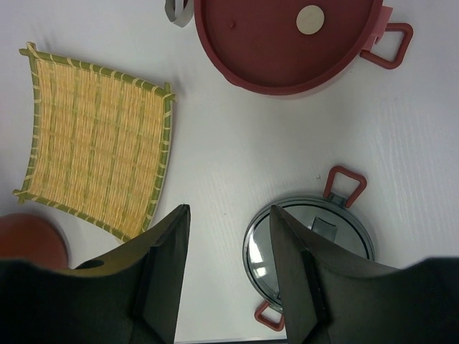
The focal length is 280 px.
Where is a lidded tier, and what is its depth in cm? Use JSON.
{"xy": [287, 36], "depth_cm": 22.4}
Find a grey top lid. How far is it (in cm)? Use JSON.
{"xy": [344, 228], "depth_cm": 28.9}
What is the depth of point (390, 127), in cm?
27.1
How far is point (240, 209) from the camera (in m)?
0.335
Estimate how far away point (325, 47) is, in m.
0.217
